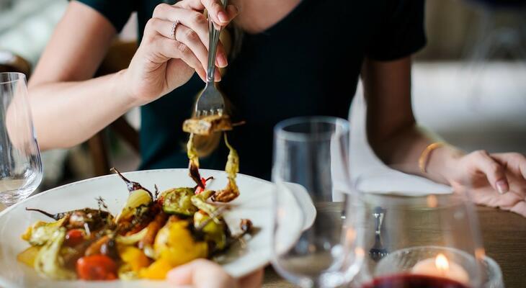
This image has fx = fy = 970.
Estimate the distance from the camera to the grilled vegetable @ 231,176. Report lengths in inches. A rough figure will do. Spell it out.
Forty-one inches.
